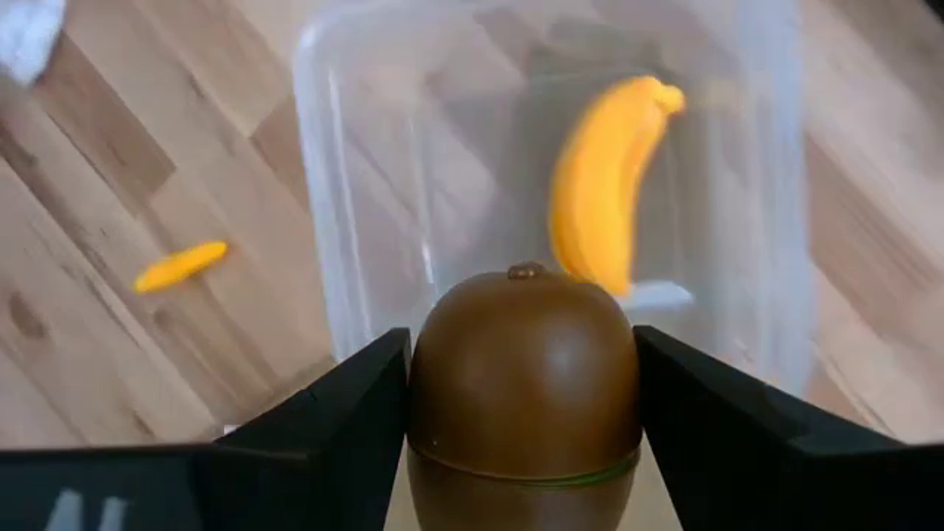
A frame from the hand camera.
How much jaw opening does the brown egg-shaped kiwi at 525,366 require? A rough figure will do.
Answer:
~4 cm
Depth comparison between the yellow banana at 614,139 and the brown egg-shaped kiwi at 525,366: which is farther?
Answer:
The yellow banana
